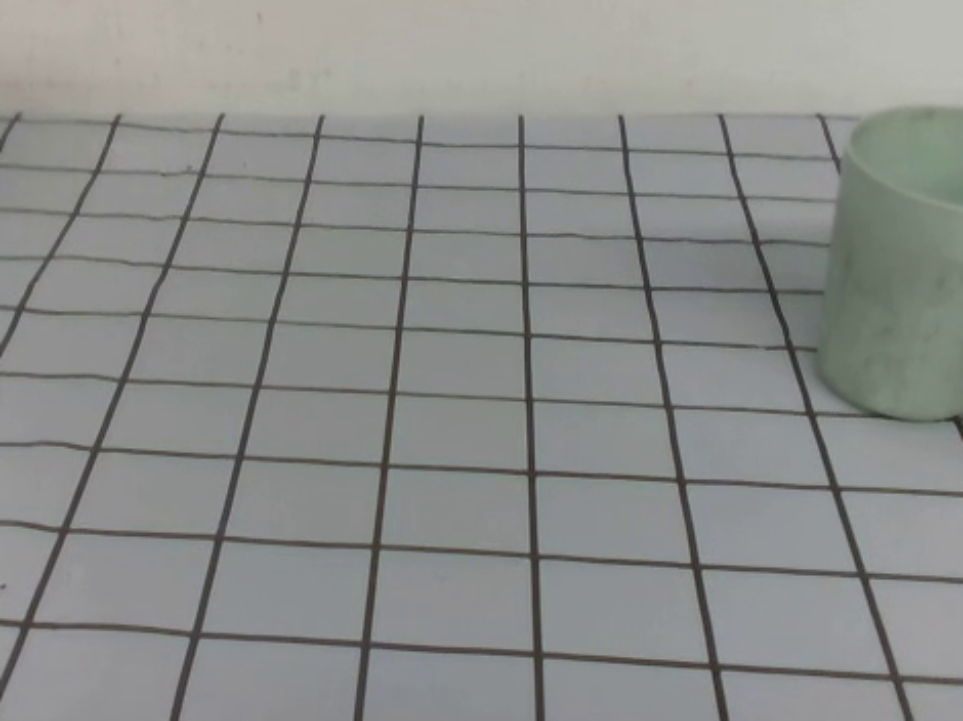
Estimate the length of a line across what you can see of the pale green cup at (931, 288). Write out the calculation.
Actual size ≈ 9.8 cm
Opposite edges: (917, 421), (951, 109)
Size in pixels = √((951 − 917)² + (421 − 109)²) = 314 px
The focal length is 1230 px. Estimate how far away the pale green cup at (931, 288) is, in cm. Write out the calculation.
Distance = focal length × actual size ÷ size in pixels = 1230 × 9.8 ÷ 314 = 38.4 cm
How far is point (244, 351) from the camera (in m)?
0.411
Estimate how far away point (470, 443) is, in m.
0.379
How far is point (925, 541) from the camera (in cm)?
35.1
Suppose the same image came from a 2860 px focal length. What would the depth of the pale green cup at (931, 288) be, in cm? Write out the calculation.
Distance = focal length × actual size ÷ size in pixels = 2860 × 9.8 ÷ 314 = 89.3 cm
